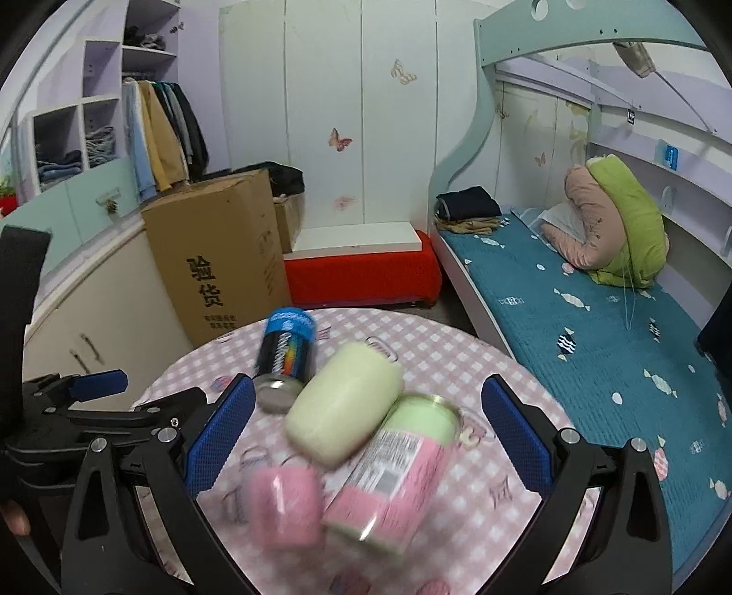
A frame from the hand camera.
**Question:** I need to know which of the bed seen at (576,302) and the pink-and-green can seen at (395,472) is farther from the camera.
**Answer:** bed

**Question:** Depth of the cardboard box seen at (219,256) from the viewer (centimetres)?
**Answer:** 87.4

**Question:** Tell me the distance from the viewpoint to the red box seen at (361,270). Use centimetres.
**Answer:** 133.5

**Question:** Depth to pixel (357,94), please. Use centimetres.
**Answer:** 116.6

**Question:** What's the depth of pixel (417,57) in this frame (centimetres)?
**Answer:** 104.2

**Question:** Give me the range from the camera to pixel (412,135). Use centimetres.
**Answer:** 130.4

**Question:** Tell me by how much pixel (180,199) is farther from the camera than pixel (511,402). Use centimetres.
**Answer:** 64.9

